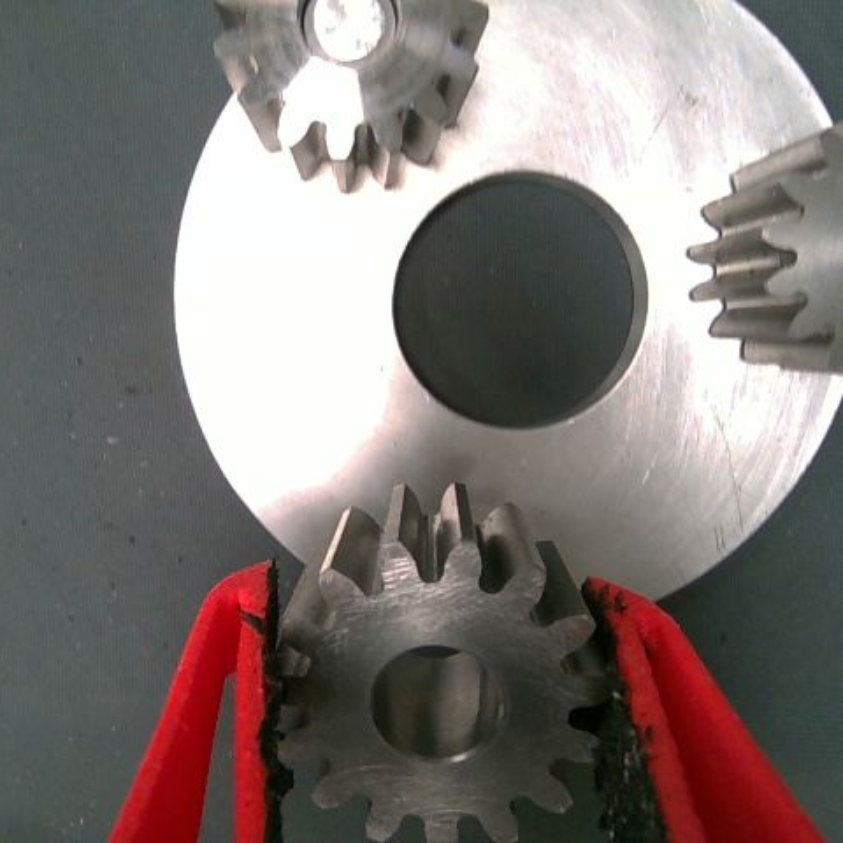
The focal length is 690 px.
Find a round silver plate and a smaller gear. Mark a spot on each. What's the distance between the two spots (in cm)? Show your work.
Round silver plate: pixel (633, 100), depth: about 13.3 cm
Smaller gear: pixel (812, 253), depth: about 11.1 cm
Gap in the image plane: about 4.1 cm
Depth gap = 13.3 - 11.1 = 2.2 cm
Straight-line distance = sqrt(gap in the image plane^2 + depth gap^2) = sqrt(4.1^2 + 2.2^2) = 4.7 cm
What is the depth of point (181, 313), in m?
0.140
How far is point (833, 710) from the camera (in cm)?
15.9
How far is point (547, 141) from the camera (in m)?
0.135
